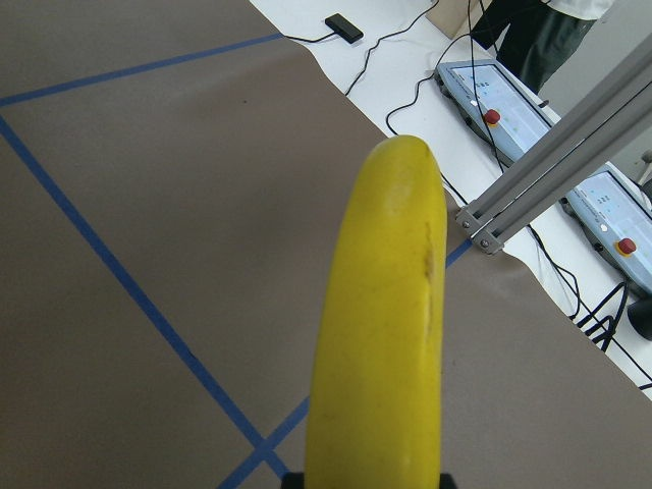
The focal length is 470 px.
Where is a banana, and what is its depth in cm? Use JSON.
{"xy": [374, 415], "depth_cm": 10.9}
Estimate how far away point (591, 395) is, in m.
0.538
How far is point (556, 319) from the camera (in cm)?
58.5
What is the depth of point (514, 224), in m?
0.558
